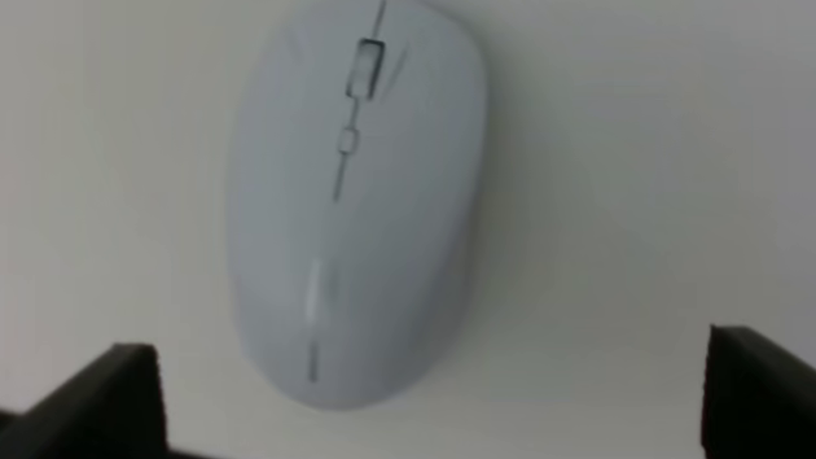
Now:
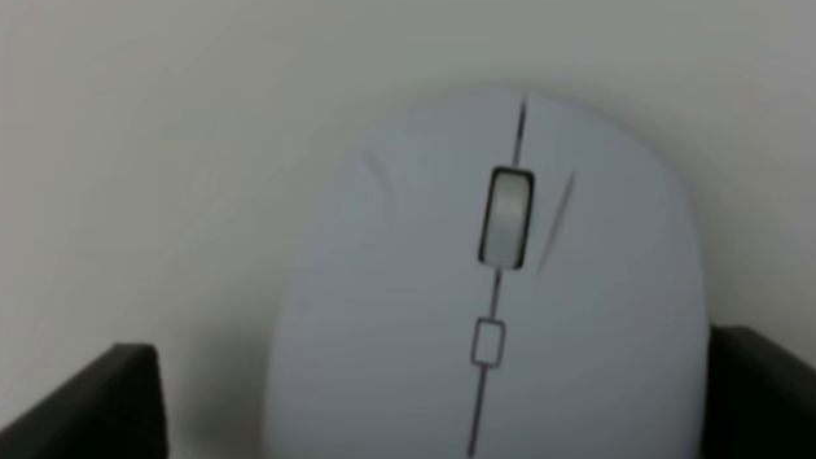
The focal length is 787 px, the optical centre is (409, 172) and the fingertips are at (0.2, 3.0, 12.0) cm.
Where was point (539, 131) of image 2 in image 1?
[392, 17]
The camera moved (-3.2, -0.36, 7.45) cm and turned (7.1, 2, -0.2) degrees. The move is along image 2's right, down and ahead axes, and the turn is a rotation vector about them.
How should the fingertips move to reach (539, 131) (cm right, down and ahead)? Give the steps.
In image 1: (392, 17)
Lens distortion: small
Without the rotation = (392, 17) rotated by (-7.1, -2, 0.2) degrees = (365, 116)
Disparity in x = 365 − 539 = -174 px
Pixels from centre = 365 − 409 = -44 px
Depth = (focal length × move right − pixels from centre × move ahead) ÷ disparity = (787 × (-3.2) − (-44) × 7.45) ÷ (-174) = (-2518.4 − (-327.8)) ÷ (-174) = -2190.6 ÷ (-174) = 12.6 cm
Right of the camera = (x − centre x) × depth ÷ focal length = (539 − 409) × 12.6 ÷ 787 = 2.1 cm
Down from the camera = (y − centre y) × depth ÷ focal length = (131 − 172) × 12.6 ÷ 787 = -0.7 cm
Offset = (right, down, depth) − fingertips = (2.1, -0.7, 12.6) − (0.2, 3.0, 12.0) = (1.9, -3.7, 0.6) cm
Would closing now pinch that exact spot? no
